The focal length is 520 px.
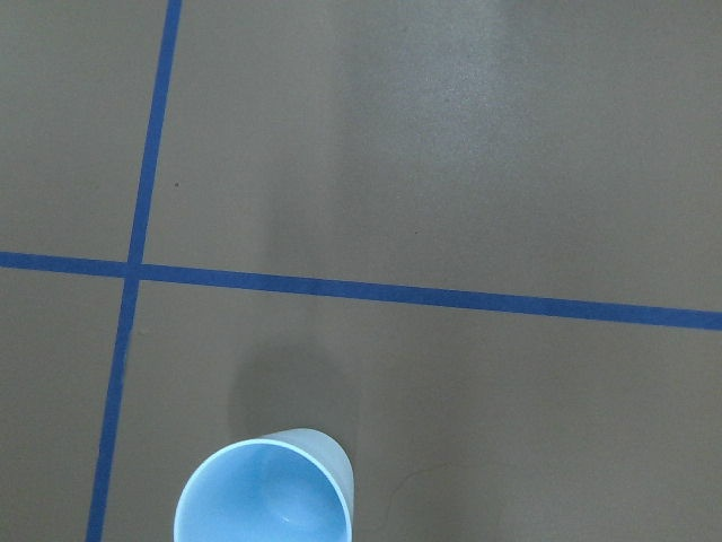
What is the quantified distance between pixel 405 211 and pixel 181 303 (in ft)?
0.488

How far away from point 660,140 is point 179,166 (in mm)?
290

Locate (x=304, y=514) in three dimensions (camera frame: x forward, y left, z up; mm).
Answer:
(296, 33, -140)

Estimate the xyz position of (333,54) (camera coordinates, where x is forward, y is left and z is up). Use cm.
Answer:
(32.8, 1.8, 13.5)

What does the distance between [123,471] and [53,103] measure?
244 mm

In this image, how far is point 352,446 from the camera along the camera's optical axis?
0.984 feet

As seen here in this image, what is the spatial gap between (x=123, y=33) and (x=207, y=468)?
0.941 feet

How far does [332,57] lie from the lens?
1.077ft

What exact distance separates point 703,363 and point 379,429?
0.597 ft

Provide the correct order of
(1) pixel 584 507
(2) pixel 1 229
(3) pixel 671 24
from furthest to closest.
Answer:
(2) pixel 1 229 → (3) pixel 671 24 → (1) pixel 584 507

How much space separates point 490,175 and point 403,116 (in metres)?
0.064

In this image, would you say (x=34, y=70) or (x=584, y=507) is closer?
(x=584, y=507)

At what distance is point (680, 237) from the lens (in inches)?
11.51

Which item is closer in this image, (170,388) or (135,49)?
(170,388)

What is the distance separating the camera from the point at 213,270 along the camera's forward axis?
32.1 centimetres

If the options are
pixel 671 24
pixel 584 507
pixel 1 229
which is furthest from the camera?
pixel 1 229

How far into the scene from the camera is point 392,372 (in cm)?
30.2

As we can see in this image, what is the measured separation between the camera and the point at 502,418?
0.292 metres

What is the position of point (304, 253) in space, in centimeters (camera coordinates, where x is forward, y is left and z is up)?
(31.6, 3.5, 1.0)

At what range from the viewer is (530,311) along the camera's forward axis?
29.7 cm

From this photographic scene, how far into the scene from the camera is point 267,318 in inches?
12.36

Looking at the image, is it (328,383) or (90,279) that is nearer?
(328,383)

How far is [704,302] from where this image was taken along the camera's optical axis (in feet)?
0.941
